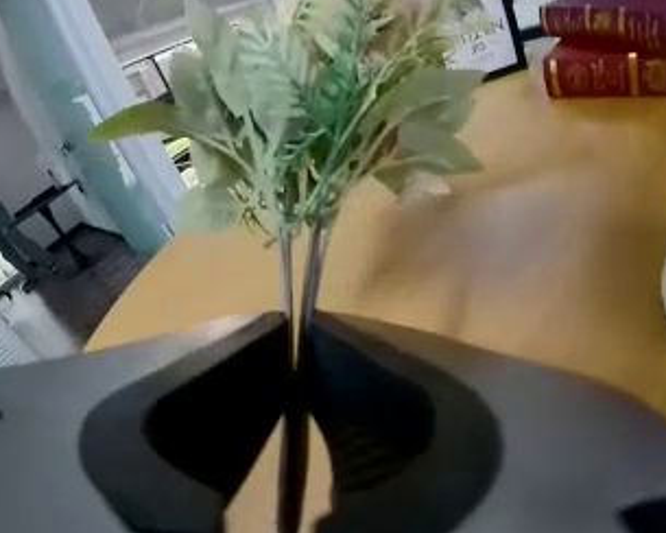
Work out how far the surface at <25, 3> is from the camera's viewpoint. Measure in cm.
85.0 cm
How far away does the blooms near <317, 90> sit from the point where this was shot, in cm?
9.9 cm
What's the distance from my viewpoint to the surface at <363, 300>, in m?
0.251 m
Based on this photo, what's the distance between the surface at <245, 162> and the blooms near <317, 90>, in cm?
3.7 cm
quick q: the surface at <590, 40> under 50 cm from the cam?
yes
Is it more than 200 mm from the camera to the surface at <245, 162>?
no
